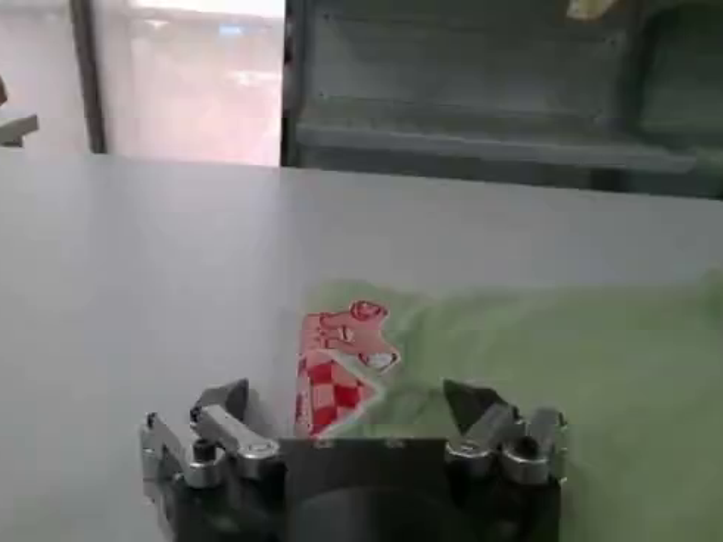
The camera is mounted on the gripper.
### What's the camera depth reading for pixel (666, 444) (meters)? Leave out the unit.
0.211

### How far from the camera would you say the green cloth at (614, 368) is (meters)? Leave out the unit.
0.254

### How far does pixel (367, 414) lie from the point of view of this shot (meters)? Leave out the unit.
0.208

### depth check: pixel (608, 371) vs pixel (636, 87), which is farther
pixel (636, 87)

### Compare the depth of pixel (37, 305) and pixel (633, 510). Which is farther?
pixel (37, 305)

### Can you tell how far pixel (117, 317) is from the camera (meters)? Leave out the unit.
0.256

